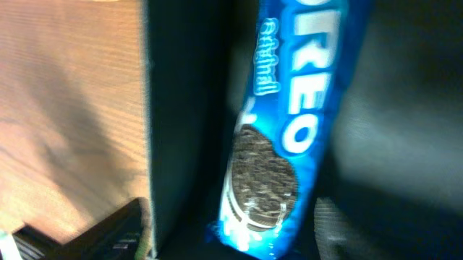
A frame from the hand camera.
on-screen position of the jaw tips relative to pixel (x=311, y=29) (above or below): below
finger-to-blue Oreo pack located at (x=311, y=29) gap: 80 mm
